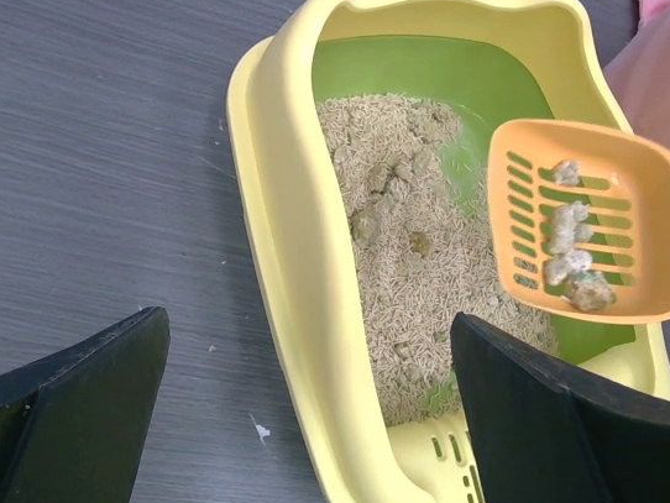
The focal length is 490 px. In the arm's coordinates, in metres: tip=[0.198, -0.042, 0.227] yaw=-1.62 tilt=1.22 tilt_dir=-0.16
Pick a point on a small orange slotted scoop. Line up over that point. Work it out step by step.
Small orange slotted scoop: at (629, 208)
Spot straight below the gripper: (223, 378)
Gap right in the picture ≈ 0.193 m
Gap up in the picture ≈ 0.082 m
Picture right, in the arm's axes = (cos(yaw), sin(yaw)) = (cos(-1.62), sin(-1.62)) = (-0.049, -0.999)
Picture up, in the arm's axes = (-sin(yaw), cos(yaw)) = (0.999, -0.049)
Move = gap right * picture right + gap up * picture up = 0.193 * (-0.049, -0.999) + 0.082 * (0.999, -0.049) = (0.072, -0.197) m
New position = tip + move = (0.198, -0.042) + (0.072, -0.197) = (0.270, -0.239) m
Distance to move = sqrt(0.072^2 + (-0.197)^2) = 0.210 m
Lined up before moving (within 0.02 m)? 0.210 >= 0.02, so no
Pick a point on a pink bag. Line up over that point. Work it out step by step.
Pink bag: at (659, 77)
Spot straight below the gripper: (223, 378)
Gap right in the picture ≈ 0.306 m
Gap up in the picture ≈ 0.227 m
Picture right, in the arm's axes = (cos(yaw), sin(yaw)) = (cos(-1.62), sin(-1.62)) = (-0.049, -0.999)
Picture up, in the arm's axes = (-sin(yaw), cos(yaw)) = (0.999, -0.049)
Move = gap right * picture right + gap up * picture up = 0.306 * (-0.049, -0.999) + 0.227 * (0.999, -0.049) = (0.212, -0.317) m
New position = tip + move = (0.198, -0.042) + (0.212, -0.317) = (0.410, -0.359) m
Distance to move = sqrt(0.212^2 + (-0.317)^2) = 0.381 m
Lined up before moving (within 0.02 m)? 0.381 >= 0.02, so no
